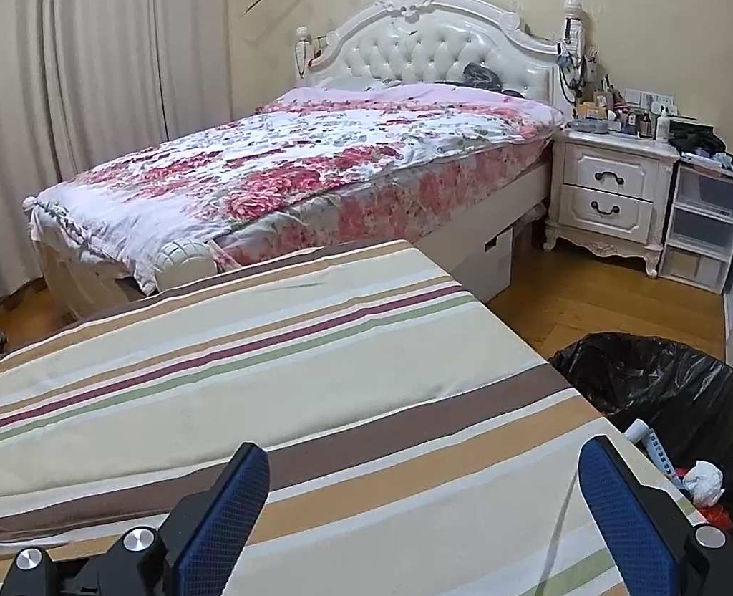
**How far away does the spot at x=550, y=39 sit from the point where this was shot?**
Approx. 70.3 inches.

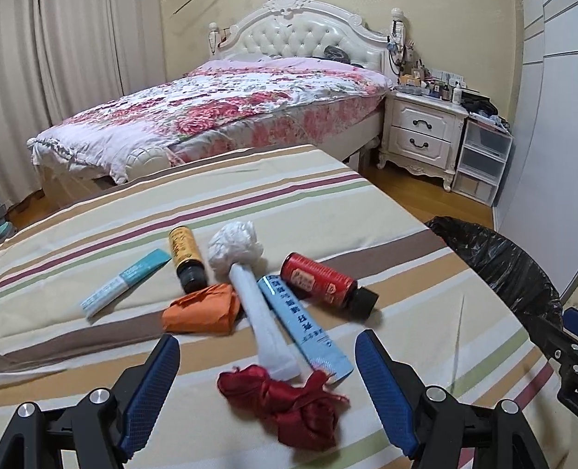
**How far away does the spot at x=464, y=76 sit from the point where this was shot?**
Approx. 59.8 inches.

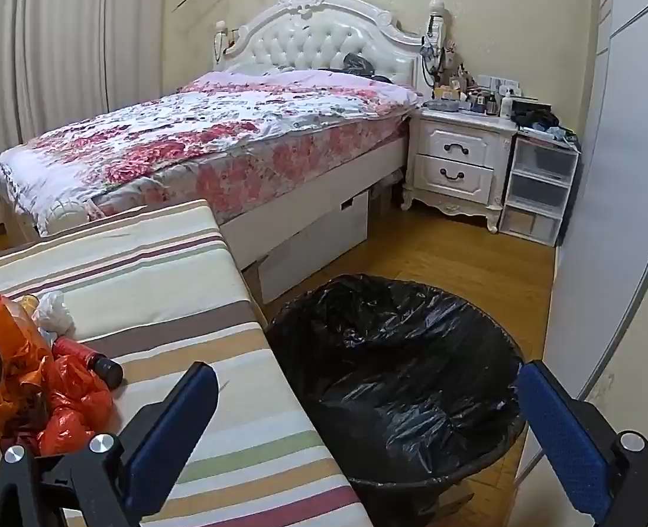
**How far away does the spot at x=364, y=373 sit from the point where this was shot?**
Approx. 16.5 inches.

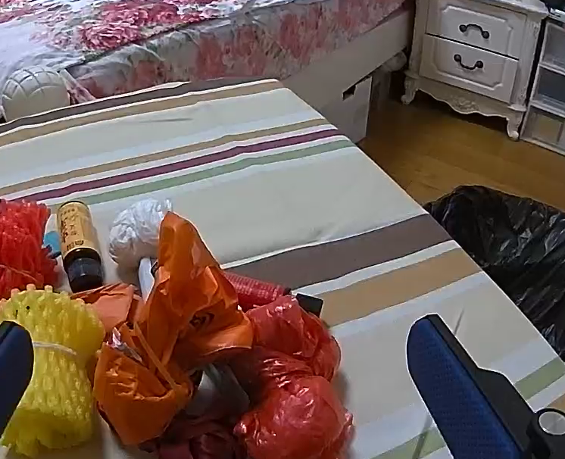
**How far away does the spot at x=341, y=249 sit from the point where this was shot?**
Approx. 11.4 inches.

